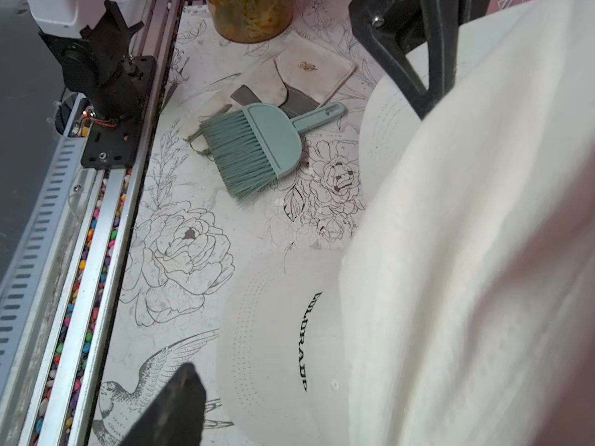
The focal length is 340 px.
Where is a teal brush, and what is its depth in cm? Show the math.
Pixel: (253, 138)
Edge pixels: (215, 163), (341, 104)
Apparent span = √((341 − 215)² + (163 − 104)²) = 139 px
True span ≈ 19.4 cm
Depth = focal length × true span ÷ apparent span = 340 × 19.4 ÷ 139 = 47.5 cm
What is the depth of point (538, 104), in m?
0.091
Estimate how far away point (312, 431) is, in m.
0.312
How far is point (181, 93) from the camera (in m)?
0.524
